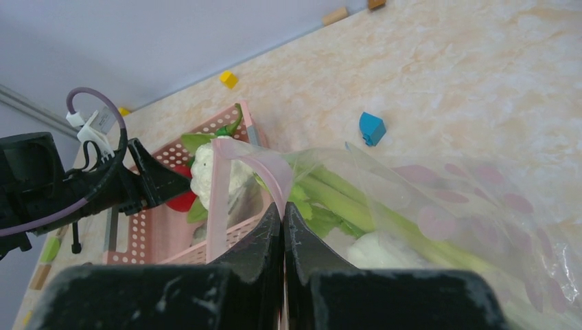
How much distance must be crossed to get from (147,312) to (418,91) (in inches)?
18.42

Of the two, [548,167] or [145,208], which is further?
[145,208]

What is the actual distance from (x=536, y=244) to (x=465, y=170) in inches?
4.04

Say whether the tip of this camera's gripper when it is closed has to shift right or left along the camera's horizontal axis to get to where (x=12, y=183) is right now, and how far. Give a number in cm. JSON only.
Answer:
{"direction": "left", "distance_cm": 28.5}

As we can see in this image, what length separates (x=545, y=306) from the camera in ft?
0.90

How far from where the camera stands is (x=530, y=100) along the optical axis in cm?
35.9

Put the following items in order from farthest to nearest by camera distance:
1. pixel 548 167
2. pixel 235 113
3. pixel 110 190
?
pixel 235 113 → pixel 110 190 → pixel 548 167

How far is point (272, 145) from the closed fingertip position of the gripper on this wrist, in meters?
0.37

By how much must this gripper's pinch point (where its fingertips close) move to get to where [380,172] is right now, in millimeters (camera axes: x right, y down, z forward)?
(123, -14, 248)

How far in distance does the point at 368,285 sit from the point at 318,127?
462 mm

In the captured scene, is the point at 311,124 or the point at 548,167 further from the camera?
the point at 311,124

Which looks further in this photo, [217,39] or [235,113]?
[217,39]

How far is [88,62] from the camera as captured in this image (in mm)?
685

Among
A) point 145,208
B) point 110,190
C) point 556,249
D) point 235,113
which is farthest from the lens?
point 235,113

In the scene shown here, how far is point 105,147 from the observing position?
1.317 feet

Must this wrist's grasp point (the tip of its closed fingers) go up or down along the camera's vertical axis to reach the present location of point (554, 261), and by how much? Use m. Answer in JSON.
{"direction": "down", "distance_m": 0.071}

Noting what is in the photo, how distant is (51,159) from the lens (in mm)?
335

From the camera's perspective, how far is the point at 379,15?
1.763ft

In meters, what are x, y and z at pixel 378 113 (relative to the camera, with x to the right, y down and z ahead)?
(0.131, -0.081, 0.447)

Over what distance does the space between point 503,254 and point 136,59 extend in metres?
0.77

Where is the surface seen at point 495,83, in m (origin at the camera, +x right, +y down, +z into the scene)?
(0.270, -0.110, 0.387)

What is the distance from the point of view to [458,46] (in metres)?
0.44

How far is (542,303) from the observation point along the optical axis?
27.5 centimetres

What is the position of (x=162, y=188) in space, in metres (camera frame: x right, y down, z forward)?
(-0.188, 0.030, 0.430)

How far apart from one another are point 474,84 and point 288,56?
0.34m

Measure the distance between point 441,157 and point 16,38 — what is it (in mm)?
856

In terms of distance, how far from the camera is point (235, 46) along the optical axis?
666mm
